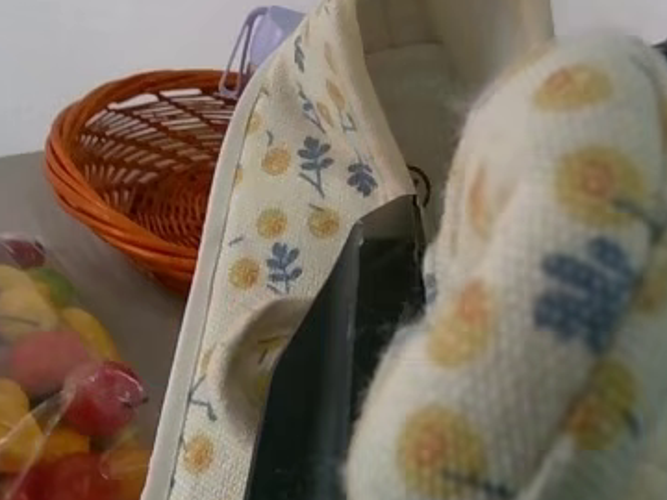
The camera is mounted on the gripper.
Query: the spot at (358, 173) further from lens than the spot at (52, 271)
Yes or no?
Result: no
Query: Please tell me whether the spot at (63, 178) or the spot at (249, 110) is farther from the camera.
Result: the spot at (63, 178)
Query: The spot at (401, 245) is how far from the camera?
Result: ~3.4 inches
Query: Quick one: depth of the spot at (304, 58)?
Result: ~4.4 inches
Query: Give me the range from the camera to the spot at (154, 128).
Result: ~21.9 inches
Query: I want to know how far the spot at (249, 110) is from the spot at (154, 128).
Result: ~17.5 inches
